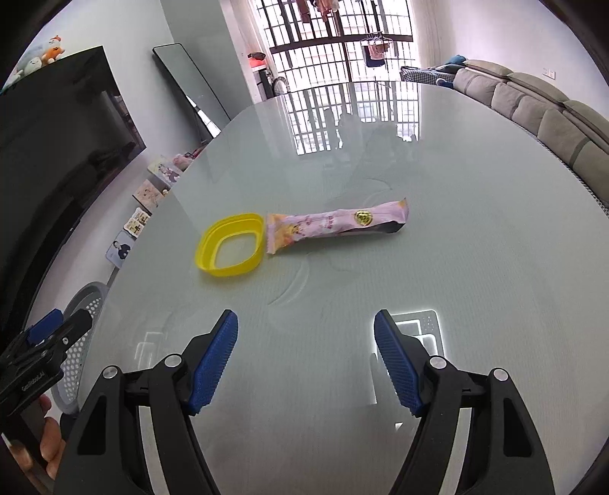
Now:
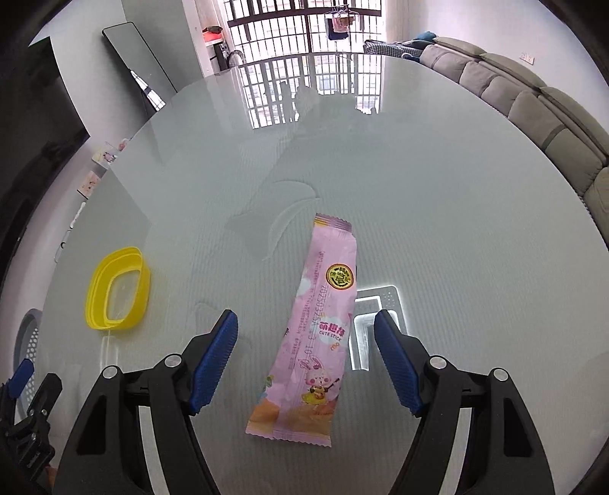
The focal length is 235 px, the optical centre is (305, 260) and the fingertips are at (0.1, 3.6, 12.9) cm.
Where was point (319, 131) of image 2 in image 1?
[363, 158]
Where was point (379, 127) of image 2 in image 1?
[419, 154]
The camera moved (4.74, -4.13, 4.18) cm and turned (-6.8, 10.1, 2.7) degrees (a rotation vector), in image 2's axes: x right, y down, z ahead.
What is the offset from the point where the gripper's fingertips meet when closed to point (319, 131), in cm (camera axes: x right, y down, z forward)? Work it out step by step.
In image 1: (363, 158)
Lens distortion: too large to triangulate
Estimated depth ≈ 25.5 cm
Right of the camera ≈ 1.7 cm
Down from the camera ≈ -15.8 cm
From the fingertips = (right, down, depth) - fingertips = (1.7, -15.8, 25.5) - (0.1, 3.6, 12.9) = (1.6, -19.4, 12.6) cm
Is that point where the fingertips would close? no
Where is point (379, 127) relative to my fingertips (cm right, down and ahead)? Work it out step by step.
In image 1: (419, 154)
Lens distortion: too large to triangulate
Estimated depth ≈ 25.3 cm
Right of the camera ≈ 9.4 cm
Down from the camera ≈ -16.9 cm
From the fingertips = (right, down, depth) - fingertips = (9.4, -16.9, 25.3) - (0.1, 3.6, 12.9) = (9.3, -20.5, 12.4) cm
Is that point where the fingertips would close? no
